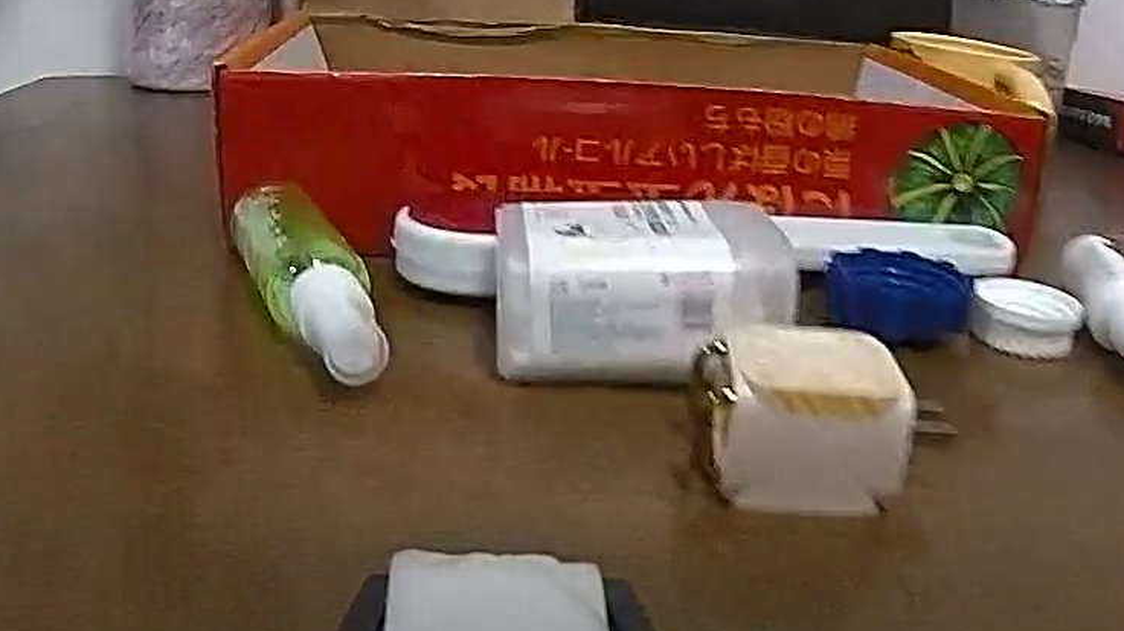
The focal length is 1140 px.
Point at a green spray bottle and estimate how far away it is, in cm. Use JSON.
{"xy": [305, 279], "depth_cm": 31.8}
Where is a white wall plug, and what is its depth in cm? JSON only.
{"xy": [806, 416], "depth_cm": 24.7}
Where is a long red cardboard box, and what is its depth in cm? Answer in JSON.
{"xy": [630, 165], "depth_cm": 41.3}
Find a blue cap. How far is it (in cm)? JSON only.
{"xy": [897, 294], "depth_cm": 35.2}
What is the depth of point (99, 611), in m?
0.210
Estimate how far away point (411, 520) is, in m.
0.249
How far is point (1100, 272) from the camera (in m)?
0.377
